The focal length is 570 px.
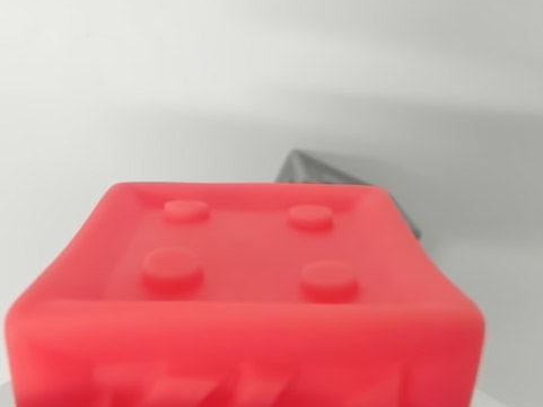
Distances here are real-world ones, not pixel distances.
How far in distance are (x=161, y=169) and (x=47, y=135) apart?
0.183ft

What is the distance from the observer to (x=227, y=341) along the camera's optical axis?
0.07 m

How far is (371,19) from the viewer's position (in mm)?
258

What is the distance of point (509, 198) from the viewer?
11.26 inches

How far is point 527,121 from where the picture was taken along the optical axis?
27.4 cm

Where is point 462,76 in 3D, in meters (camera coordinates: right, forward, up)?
(0.088, 0.267, 0.059)

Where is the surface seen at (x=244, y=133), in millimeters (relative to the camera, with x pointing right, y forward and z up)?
(-13, 271, 33)

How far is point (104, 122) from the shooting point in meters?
0.27

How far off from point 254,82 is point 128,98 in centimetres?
5.9

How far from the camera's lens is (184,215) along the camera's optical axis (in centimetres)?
9.2

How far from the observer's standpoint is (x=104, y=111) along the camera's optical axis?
0.27 meters

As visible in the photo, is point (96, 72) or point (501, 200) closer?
point (96, 72)

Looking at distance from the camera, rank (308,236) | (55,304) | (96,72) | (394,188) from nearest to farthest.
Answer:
(55,304) → (308,236) → (96,72) → (394,188)

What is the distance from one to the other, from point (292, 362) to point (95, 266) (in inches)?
1.16

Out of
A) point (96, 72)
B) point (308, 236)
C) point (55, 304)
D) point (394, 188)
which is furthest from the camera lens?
point (394, 188)

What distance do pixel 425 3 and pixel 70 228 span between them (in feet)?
0.65

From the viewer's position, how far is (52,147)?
27.0 cm

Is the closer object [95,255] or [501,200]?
[95,255]

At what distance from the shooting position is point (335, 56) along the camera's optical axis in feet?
0.86

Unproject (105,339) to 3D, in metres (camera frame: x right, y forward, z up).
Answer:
(-0.019, 0.066, -0.016)
